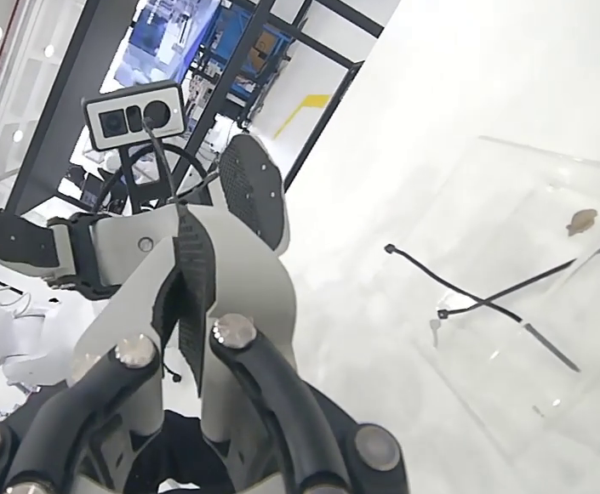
Tell me the distance from the camera to the small brown scrap.
around 22.5cm
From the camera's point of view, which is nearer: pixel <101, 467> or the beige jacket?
no beige jacket visible
Please report the distance between the lens and pixel <2, 477>.
around 5.7cm
